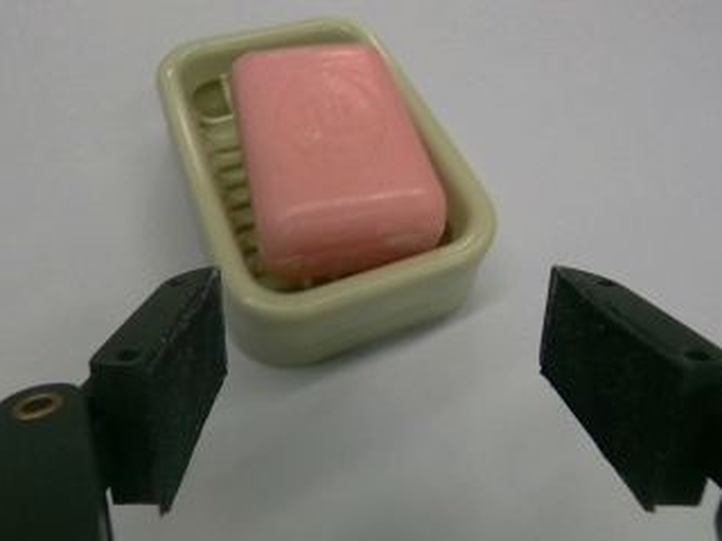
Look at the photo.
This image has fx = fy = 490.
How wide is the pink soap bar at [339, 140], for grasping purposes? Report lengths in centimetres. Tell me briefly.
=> The pink soap bar at [339, 140] is approximately 5.2 centimetres in width.
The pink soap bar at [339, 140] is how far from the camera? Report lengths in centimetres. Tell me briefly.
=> From the viewpoint of this photo, the pink soap bar at [339, 140] is 14.0 centimetres away.
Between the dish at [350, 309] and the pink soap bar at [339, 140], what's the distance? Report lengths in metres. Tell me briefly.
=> Going straight from the dish at [350, 309] to the pink soap bar at [339, 140] covers 0.048 metres.
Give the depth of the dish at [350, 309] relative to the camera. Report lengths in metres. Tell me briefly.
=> The dish at [350, 309] is at a depth of 0.135 metres.
